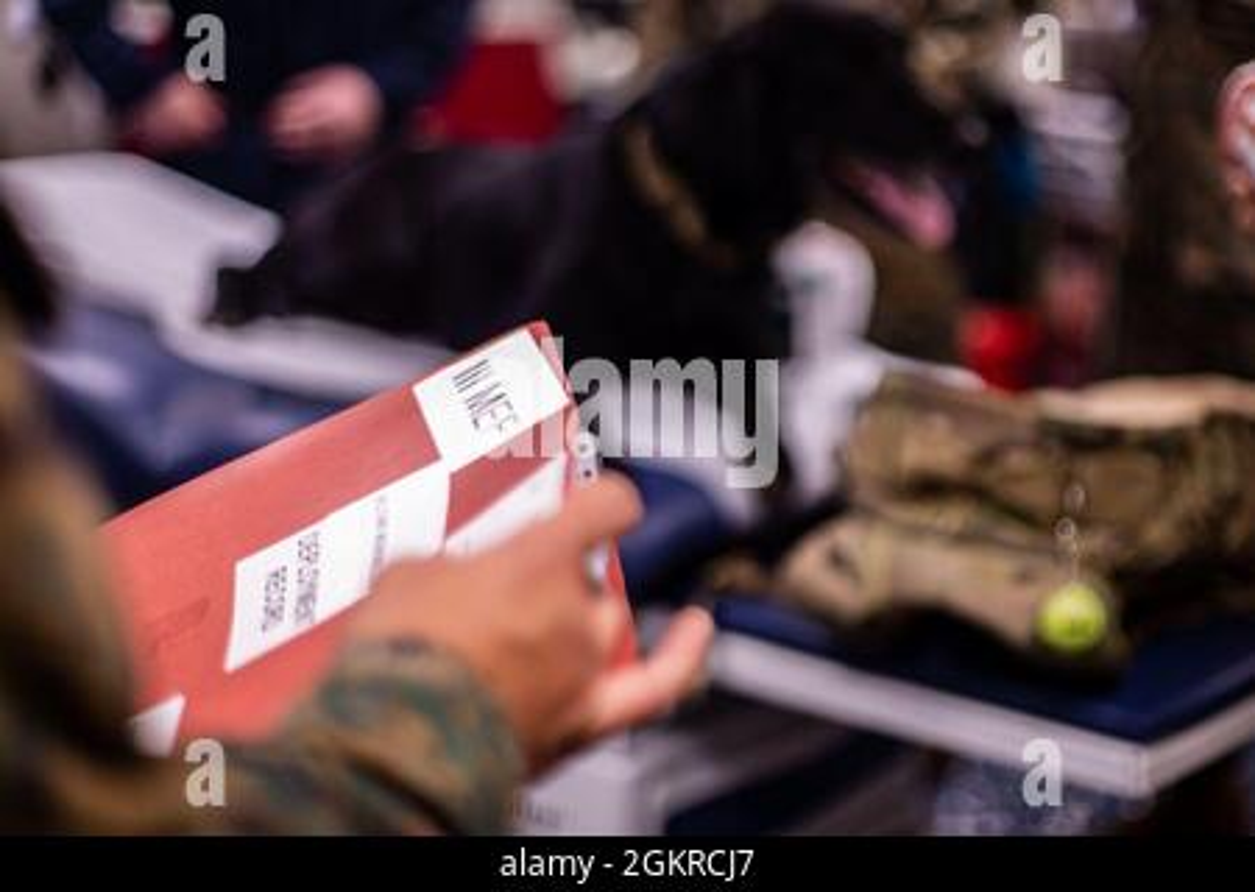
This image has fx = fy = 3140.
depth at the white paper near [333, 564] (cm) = 145
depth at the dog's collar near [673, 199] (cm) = 299
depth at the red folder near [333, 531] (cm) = 146
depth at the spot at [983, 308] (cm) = 331
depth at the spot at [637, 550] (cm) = 283
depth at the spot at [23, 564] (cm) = 109
